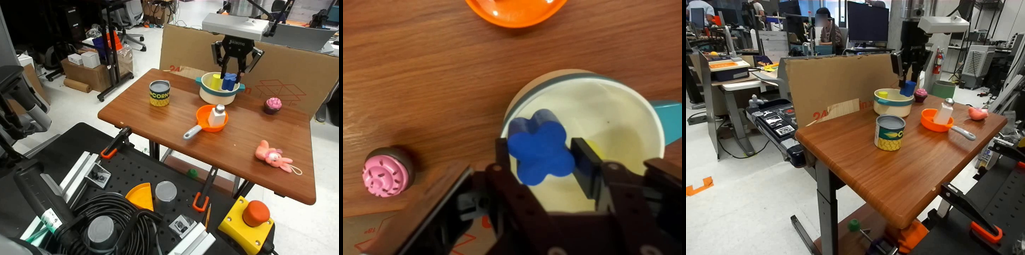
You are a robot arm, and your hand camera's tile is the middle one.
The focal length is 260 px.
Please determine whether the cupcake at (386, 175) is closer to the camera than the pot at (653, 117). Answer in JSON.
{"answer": false}
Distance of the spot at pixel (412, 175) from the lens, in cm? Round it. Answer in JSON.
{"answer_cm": 25}
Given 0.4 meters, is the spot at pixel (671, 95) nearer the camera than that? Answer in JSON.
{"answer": true}
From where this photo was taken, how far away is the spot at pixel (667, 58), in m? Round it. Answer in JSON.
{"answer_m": 0.23}
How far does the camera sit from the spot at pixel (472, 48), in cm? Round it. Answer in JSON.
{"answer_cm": 23}
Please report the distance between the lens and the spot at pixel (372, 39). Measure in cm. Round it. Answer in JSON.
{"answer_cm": 23}
